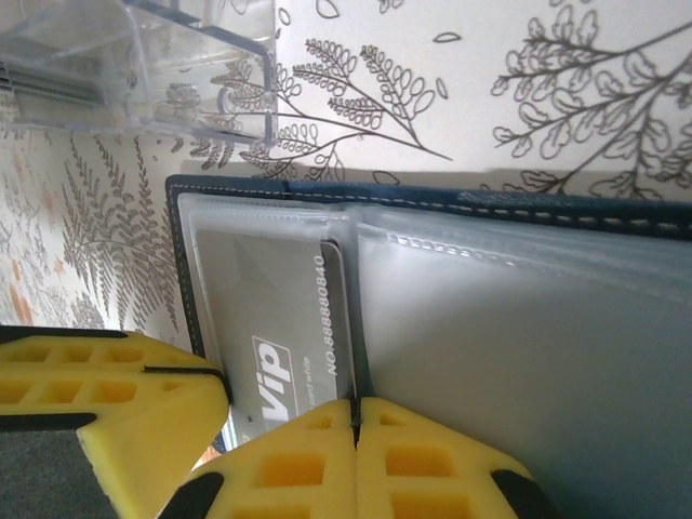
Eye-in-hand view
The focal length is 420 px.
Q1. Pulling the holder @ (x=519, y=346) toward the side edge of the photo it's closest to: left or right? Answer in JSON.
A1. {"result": "right"}

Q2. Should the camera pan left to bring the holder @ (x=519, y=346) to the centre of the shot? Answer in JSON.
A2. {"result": "no"}

